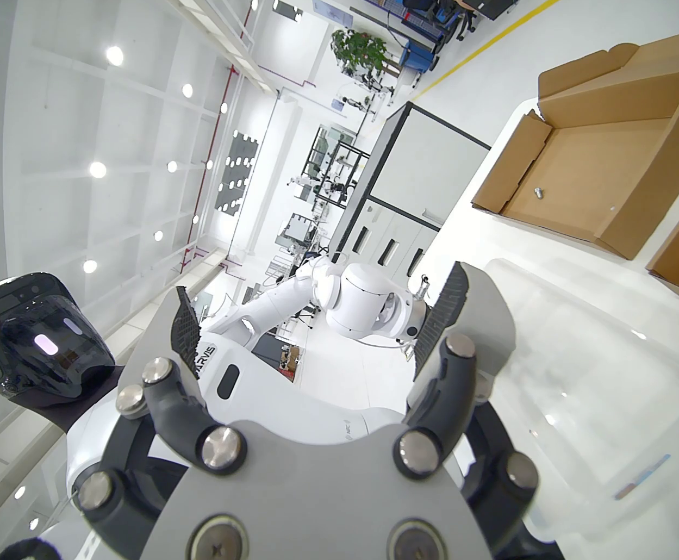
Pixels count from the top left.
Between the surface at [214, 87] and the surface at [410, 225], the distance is 5.4 metres.
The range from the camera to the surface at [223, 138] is 5.2 metres.
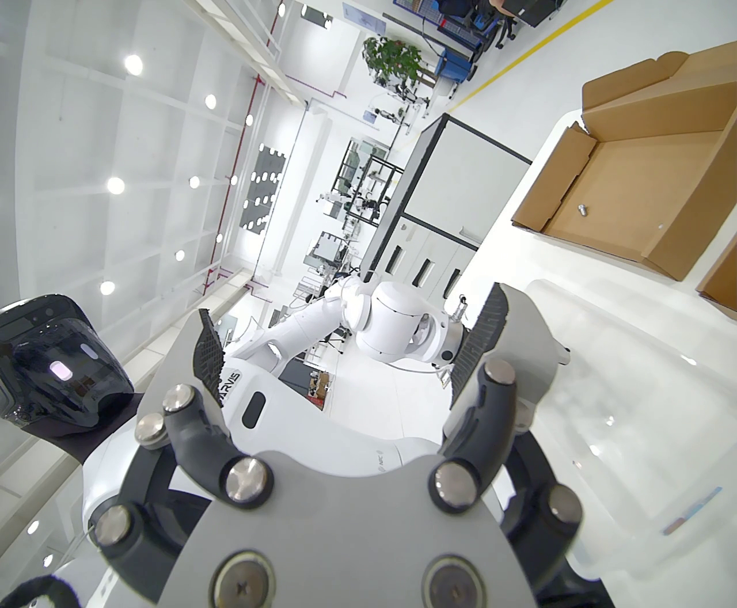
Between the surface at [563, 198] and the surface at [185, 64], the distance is 4.8 metres.
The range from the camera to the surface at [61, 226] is 2.8 metres.
